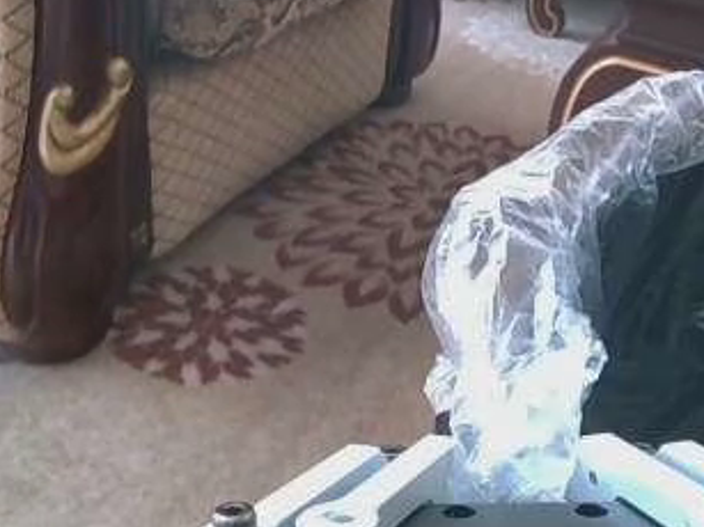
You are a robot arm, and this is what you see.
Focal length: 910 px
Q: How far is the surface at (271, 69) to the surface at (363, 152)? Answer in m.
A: 0.324 m.
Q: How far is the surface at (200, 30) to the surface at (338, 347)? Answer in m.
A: 0.369 m.
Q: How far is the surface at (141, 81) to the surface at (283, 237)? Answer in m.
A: 0.366 m.
